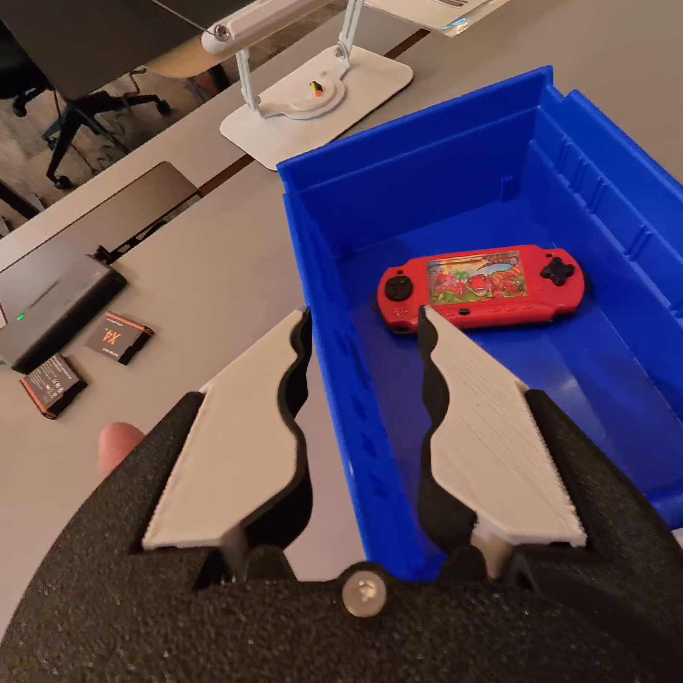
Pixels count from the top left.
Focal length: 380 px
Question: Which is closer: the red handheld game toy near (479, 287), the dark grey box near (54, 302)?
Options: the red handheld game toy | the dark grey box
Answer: the red handheld game toy

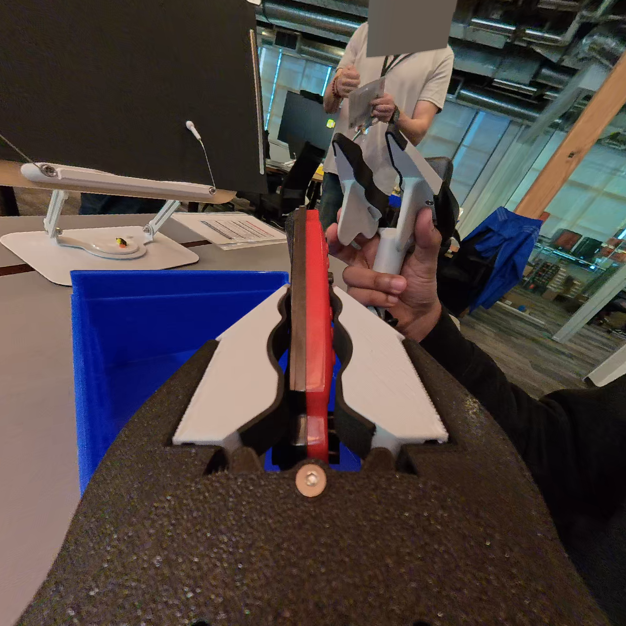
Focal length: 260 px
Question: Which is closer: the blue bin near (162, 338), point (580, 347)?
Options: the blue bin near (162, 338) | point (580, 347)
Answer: the blue bin near (162, 338)

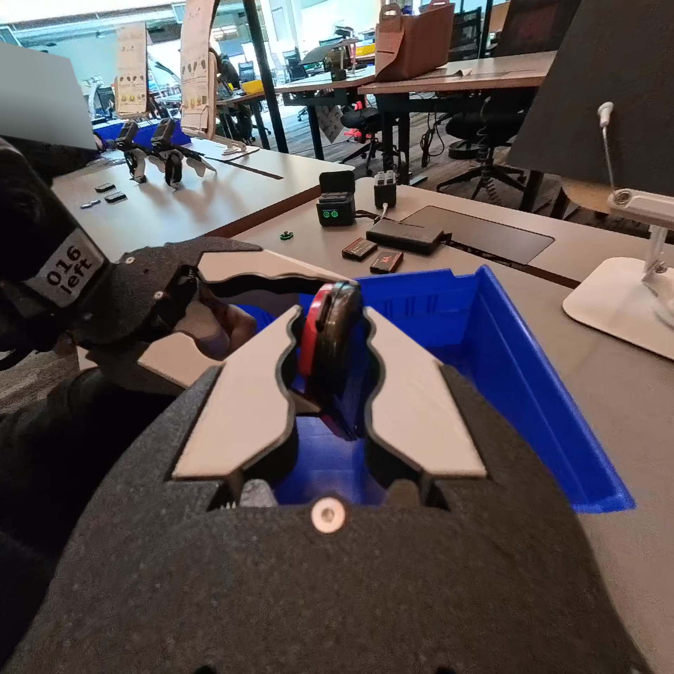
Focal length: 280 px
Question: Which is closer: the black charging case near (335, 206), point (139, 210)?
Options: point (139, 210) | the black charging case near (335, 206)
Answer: the black charging case near (335, 206)

